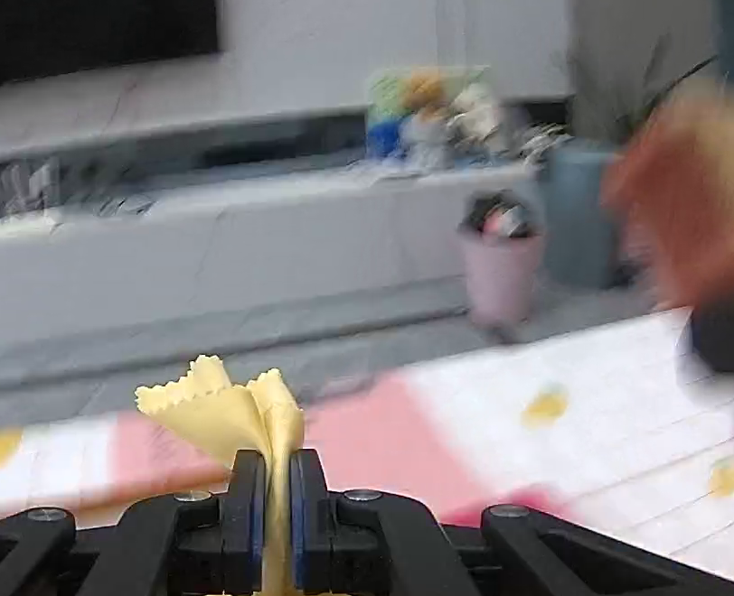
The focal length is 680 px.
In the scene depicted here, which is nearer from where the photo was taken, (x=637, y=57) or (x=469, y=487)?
(x=469, y=487)

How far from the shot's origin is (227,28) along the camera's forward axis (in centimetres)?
174.9

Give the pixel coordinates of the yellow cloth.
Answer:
(232, 408)

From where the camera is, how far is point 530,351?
27.03 inches

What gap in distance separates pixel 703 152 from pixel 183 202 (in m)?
1.729

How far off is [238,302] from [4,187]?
2.442 feet

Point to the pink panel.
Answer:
(372, 444)

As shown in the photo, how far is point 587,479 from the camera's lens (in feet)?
1.617

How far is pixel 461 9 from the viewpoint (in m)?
1.942

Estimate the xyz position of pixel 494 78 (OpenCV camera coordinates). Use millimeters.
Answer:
(417, -698, 2055)

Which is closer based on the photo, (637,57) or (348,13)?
(348,13)

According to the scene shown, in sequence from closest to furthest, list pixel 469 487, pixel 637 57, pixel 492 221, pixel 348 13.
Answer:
pixel 469 487 → pixel 492 221 → pixel 348 13 → pixel 637 57

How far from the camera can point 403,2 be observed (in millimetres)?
1878

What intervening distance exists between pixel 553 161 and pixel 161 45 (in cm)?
110.0

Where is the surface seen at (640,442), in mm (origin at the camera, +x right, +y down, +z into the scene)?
(235, 120, 532)

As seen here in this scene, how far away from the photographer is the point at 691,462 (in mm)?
498

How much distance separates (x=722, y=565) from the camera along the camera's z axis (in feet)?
1.277

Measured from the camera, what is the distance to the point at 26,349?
162.2 cm

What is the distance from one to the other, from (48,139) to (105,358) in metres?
0.660
